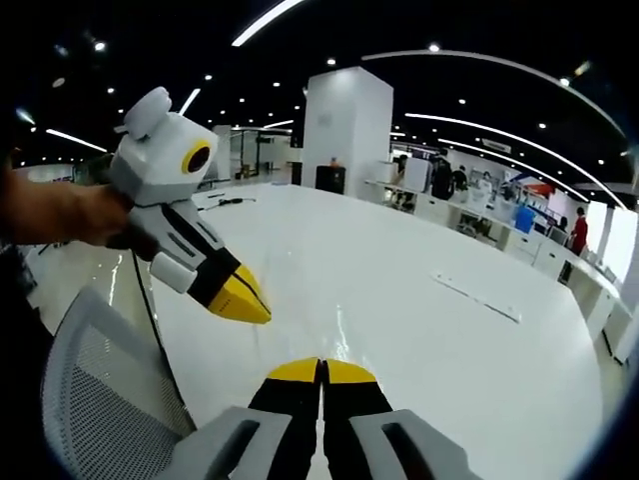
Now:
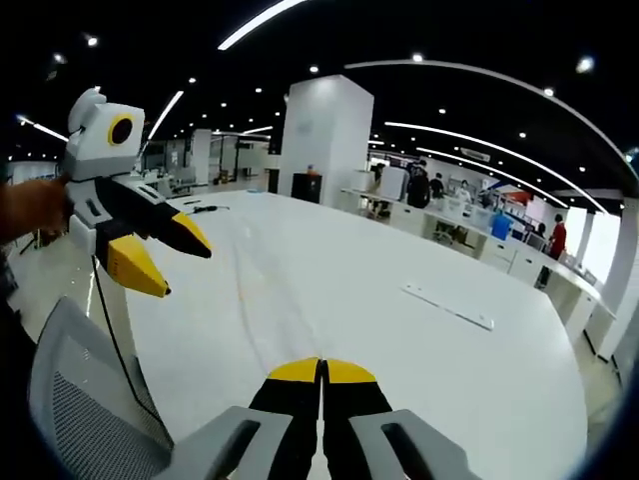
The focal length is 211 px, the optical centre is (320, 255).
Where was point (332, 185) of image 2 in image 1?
[356, 177]
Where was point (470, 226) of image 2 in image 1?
[494, 218]
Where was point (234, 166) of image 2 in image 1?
[255, 160]
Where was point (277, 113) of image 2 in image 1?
[296, 107]
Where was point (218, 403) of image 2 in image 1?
[243, 393]
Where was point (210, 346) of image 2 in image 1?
[237, 335]
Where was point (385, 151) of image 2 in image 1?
[407, 143]
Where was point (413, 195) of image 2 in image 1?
[437, 187]
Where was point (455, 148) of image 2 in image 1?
[477, 139]
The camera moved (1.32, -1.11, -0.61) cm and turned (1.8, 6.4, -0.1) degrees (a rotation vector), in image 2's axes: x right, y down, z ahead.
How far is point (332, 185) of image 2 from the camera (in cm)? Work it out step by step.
In image 1: (356, 177)
Lens distortion: small
Without the rotation = (356, 177) rotated by (-1.8, -6.4, 0.1) degrees = (332, 185)
Disparity in x = 332 - 332 = 0 px, too small to triangulate
Estimated depth ~ 265.2 cm
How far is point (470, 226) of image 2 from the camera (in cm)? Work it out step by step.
In image 1: (494, 218)
Lens distortion: too large to triangulate
Estimated depth ~ 184.7 cm
